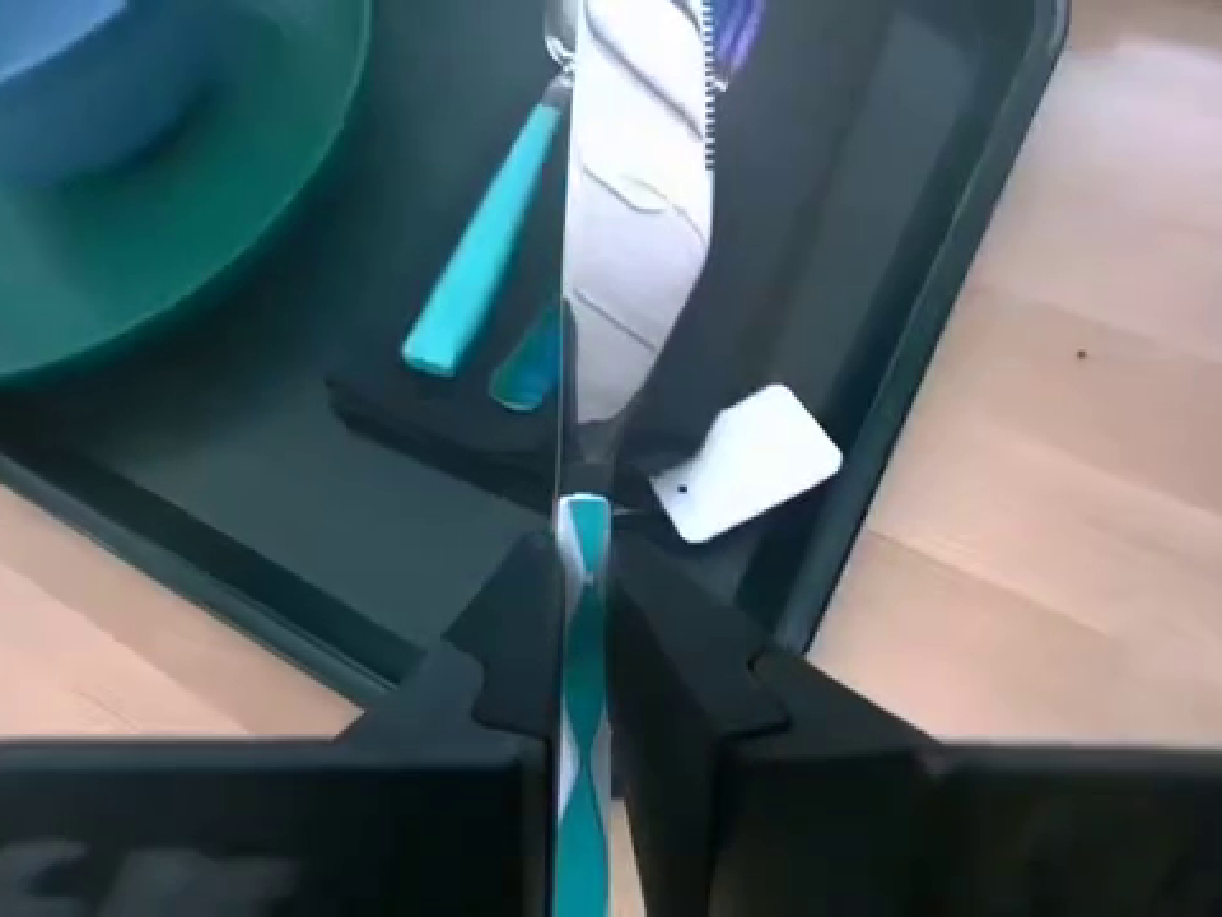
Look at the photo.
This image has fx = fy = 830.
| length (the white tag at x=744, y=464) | 4.7 centimetres |
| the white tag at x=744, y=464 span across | 3.0 centimetres |
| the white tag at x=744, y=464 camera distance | 22.2 centimetres |
